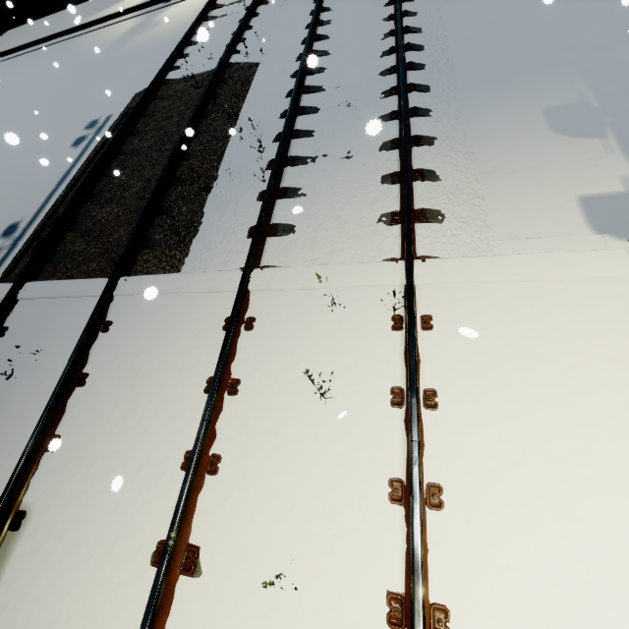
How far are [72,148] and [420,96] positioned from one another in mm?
9132

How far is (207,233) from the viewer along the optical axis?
5.22 m

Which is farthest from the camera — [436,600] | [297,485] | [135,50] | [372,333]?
[135,50]

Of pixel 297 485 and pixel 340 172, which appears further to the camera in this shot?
pixel 340 172

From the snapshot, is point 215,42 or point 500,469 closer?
point 500,469

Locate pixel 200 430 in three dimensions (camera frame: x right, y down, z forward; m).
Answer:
(-1.17, 1.19, 3.21)

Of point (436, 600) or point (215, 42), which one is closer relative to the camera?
point (436, 600)

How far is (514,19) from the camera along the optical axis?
637 centimetres

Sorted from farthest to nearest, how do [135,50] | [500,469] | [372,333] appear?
[135,50], [372,333], [500,469]

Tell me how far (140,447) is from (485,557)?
340cm

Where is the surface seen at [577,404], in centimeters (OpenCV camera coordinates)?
(223, 76, 267)

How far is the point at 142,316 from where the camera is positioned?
176 inches

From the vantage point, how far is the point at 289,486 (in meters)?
2.90

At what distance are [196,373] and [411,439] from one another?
2511mm

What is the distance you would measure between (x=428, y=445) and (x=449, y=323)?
1243 millimetres

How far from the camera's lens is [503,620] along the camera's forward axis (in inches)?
85.5

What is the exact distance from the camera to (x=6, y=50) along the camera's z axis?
16.4 meters

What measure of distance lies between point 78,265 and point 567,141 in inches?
316

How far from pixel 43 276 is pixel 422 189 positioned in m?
6.59

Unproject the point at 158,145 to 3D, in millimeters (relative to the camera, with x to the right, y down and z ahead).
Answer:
(-3570, -3863, 7207)

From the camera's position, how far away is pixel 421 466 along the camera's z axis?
2.60 metres

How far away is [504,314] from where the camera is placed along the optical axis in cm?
319

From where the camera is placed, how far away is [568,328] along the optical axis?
9.78 feet
